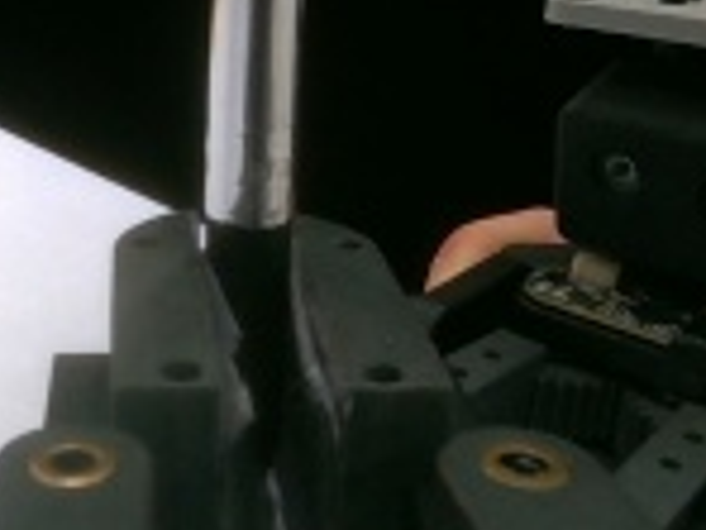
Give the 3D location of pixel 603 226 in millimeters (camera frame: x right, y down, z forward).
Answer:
(46, -7, 209)

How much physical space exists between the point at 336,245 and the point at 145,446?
0.04 m

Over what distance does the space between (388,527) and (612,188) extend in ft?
0.46

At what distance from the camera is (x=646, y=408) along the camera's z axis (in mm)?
194

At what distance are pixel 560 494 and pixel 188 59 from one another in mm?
1128

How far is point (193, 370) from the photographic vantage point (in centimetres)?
7.8

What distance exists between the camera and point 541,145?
1.09 meters

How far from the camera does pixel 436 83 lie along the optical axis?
3.618ft

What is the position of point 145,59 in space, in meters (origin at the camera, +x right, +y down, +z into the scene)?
(-0.239, -0.237, 1.165)

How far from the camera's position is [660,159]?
0.20 m

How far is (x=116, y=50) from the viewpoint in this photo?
46.13 inches

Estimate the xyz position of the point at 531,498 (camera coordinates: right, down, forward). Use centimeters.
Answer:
(1.1, 1.5, 6.9)

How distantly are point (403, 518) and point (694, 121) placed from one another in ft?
0.45

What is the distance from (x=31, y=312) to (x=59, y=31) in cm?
88.3

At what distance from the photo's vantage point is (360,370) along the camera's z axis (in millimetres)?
78

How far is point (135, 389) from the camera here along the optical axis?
0.07 m

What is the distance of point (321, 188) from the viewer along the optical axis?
3.797 ft
